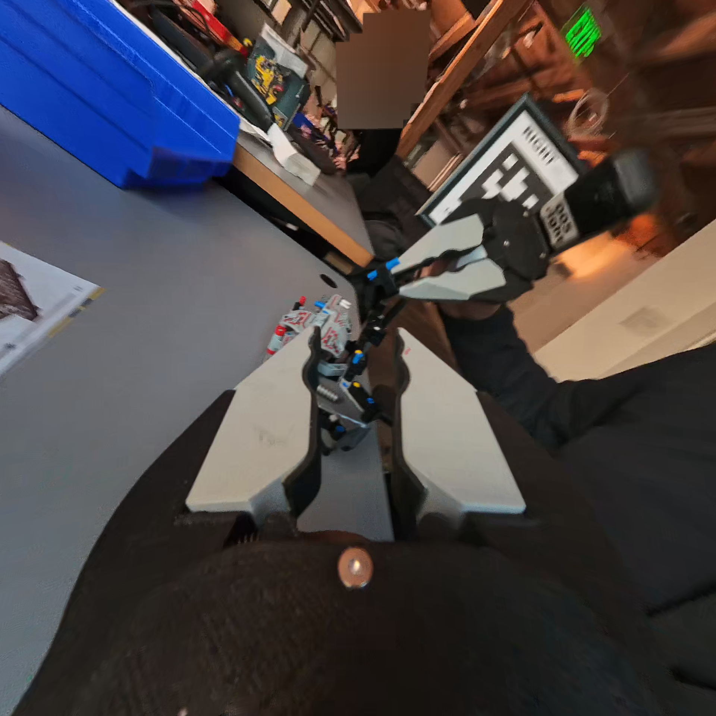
Q1. How far away does the spot at pixel (x=57, y=244) sit from the point where this was shot? (in centimeters)
A1. About 20.3 centimeters.

Q2. How far away does the spot at pixel (x=484, y=401) sit from the point where this was shot? (in centimeters)
A2. About 9.0 centimeters.

Q3. How far away does the spot at pixel (x=714, y=637) sit from the point where this was shot? (in centimeters)
A3. About 16.2 centimeters.

Q4. How far away does the spot at pixel (x=183, y=269) sit from the point where this was shot? (in centimeters)
A4. About 27.5 centimeters.

Q5. How far away does the spot at pixel (x=654, y=252) sit from the point where this was shot? (in centimeters)
A5. About 456.8 centimeters.

Q6. How far away does the spot at pixel (x=228, y=454) sit from the point where this was shot? (in centimeters)
A6. About 7.3 centimeters.

Q7. 1000 centimeters — is the spot at pixel (x=319, y=64) closer than that to the camera? Return a boolean.
A7. True

